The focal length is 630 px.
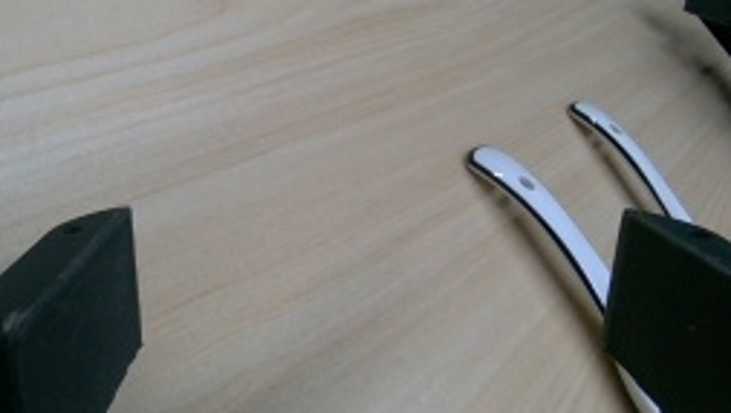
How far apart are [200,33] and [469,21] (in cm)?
13.7

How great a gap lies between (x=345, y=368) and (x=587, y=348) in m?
0.097

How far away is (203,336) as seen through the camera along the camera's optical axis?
0.126 meters

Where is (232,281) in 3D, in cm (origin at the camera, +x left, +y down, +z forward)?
(3.0, 1.7, 13.7)

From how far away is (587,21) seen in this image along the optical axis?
356 millimetres

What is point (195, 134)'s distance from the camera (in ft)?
0.493

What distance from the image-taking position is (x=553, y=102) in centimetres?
27.8

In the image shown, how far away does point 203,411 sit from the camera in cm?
11.9

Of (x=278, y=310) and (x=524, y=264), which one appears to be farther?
(x=524, y=264)

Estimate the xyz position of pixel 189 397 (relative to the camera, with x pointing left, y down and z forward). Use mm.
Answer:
(34, 37, 119)

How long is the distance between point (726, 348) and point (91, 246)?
7.6 cm

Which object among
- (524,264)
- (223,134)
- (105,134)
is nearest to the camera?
(105,134)

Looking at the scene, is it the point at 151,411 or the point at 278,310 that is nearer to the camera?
the point at 151,411

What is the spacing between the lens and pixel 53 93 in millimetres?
132

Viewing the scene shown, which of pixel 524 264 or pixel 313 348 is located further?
pixel 524 264

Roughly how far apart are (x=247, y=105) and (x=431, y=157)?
66mm

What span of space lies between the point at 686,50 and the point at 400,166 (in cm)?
33.8

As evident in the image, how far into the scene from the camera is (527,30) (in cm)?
30.0

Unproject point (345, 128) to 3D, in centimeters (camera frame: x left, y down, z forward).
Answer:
(0.6, -2.3, 18.5)

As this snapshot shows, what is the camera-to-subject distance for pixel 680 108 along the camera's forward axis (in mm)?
375

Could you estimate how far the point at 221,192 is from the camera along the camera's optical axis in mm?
146

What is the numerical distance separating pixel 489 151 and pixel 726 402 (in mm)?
143

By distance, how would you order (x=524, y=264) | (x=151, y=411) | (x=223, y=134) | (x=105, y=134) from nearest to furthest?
(x=151, y=411) → (x=105, y=134) → (x=223, y=134) → (x=524, y=264)
